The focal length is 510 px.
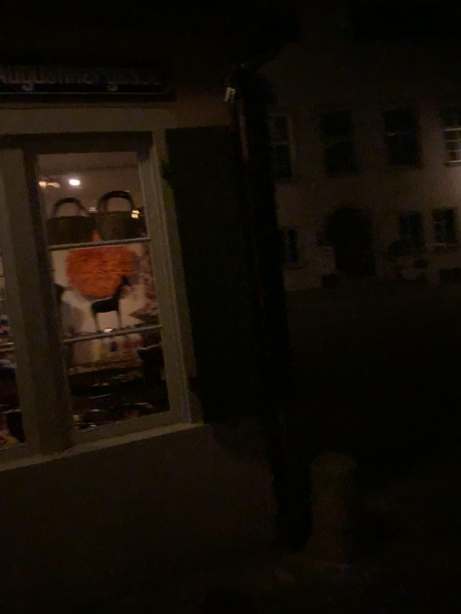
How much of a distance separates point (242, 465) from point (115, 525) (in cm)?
71

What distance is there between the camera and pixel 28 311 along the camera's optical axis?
2502mm

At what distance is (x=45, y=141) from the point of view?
2486 mm

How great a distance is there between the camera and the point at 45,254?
8.22ft

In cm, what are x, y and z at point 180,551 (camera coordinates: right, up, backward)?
(-26, -132, -269)

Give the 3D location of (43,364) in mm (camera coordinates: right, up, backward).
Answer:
(-920, -318, -2531)

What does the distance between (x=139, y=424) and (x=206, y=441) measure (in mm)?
370

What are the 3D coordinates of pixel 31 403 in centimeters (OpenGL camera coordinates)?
(-97, -50, -250)

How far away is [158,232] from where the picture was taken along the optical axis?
8.76ft

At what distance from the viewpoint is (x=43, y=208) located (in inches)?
98.4

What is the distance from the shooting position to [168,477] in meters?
2.65

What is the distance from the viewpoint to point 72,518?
8.18 ft

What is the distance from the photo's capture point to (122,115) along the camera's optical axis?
2.58m

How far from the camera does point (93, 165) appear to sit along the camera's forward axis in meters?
3.93
